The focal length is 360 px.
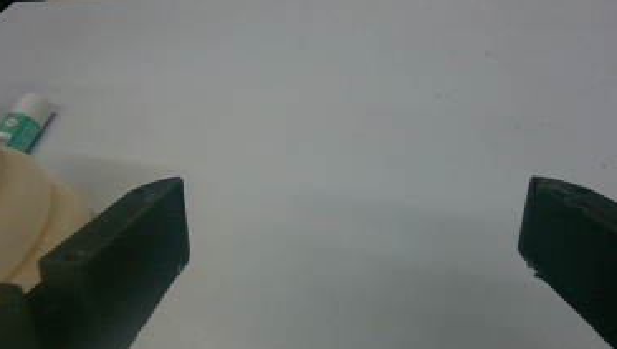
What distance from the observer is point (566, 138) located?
0.611ft

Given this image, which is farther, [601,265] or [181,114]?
[181,114]

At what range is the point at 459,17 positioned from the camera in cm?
27.1

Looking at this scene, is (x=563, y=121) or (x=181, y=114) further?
(x=181, y=114)

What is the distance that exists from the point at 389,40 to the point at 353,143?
0.348 ft

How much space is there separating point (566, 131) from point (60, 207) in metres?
0.287

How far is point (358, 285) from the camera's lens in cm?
17.1

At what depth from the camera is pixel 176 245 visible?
8.7cm

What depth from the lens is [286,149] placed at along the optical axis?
0.236 m

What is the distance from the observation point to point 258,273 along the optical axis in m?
0.189

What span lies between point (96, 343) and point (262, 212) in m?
0.149

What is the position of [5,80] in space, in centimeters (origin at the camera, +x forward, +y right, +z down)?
(41.8, -34.7, -10.8)

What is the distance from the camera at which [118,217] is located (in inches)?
2.86

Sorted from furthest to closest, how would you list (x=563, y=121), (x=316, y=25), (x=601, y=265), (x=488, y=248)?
(x=316, y=25) > (x=563, y=121) > (x=488, y=248) > (x=601, y=265)

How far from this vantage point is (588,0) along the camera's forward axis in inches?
9.64

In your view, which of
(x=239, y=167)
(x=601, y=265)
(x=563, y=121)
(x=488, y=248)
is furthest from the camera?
(x=239, y=167)

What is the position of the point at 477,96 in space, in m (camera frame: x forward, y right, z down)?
(0.219, 0.105, -0.048)

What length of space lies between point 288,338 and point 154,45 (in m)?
0.336

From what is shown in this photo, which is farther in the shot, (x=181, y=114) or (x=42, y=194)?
(x=181, y=114)

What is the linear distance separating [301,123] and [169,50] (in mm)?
200

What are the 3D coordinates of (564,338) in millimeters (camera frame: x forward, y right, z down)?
(137, 99, 64)

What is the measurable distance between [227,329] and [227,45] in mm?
257

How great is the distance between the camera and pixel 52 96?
0.368 metres
